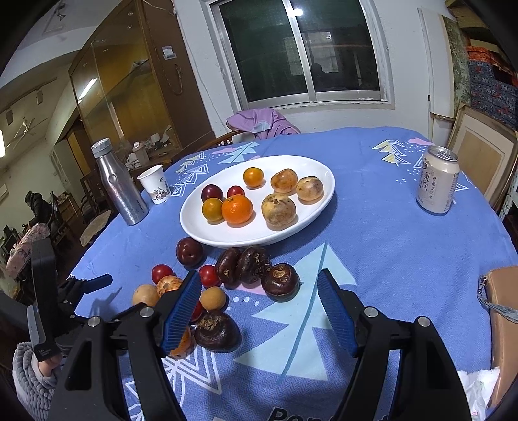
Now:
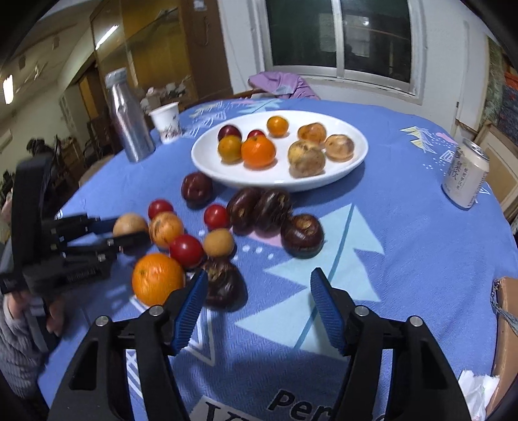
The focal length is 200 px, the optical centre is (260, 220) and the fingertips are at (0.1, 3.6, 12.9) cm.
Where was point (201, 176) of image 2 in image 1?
[191, 241]
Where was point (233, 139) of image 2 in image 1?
[214, 201]
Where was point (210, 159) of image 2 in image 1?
[196, 224]
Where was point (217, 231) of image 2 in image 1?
[210, 289]
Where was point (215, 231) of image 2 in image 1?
[208, 289]
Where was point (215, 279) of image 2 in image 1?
[212, 328]
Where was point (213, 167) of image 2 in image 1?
[200, 232]
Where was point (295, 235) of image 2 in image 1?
[272, 284]
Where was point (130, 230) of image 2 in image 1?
[147, 300]
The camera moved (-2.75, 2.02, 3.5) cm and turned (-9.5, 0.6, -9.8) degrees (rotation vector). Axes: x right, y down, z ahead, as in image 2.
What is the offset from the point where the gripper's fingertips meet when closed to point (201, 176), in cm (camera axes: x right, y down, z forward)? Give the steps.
Same point in image 1: (191, 241)
Lens distortion: too large to triangulate
Estimated depth ≈ 21.7 cm
Right of the camera ≈ -6.7 cm
Down from the camera ≈ -5.0 cm
From the fingertips = (right, down, depth) - fingertips = (-6.7, -5.0, 21.7) - (0.1, 3.6, 12.9) = (-6.8, -8.6, 8.8) cm
Between the fingers? no
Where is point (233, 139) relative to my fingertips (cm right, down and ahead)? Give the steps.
Same point in image 1: (214, 201)
Lens distortion: too large to triangulate
Estimated depth ≈ 25.5 cm
Right of the camera ≈ -3.6 cm
Down from the camera ≈ -11.1 cm
From the fingertips = (right, down, depth) - fingertips = (-3.6, -11.1, 25.5) - (0.1, 3.6, 12.9) = (-3.7, -14.7, 12.6) cm
Between the fingers? no
